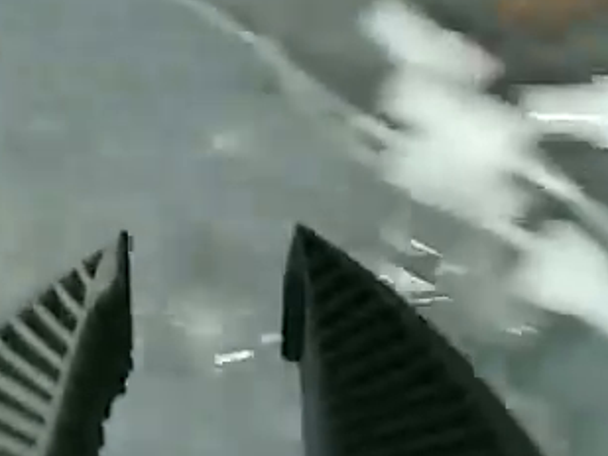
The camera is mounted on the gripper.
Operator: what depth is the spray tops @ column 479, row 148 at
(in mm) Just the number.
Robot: 285
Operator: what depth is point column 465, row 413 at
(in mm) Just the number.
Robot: 98
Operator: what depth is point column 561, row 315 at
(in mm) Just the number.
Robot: 272
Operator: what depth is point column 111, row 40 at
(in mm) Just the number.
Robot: 319
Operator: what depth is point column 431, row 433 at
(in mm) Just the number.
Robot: 95
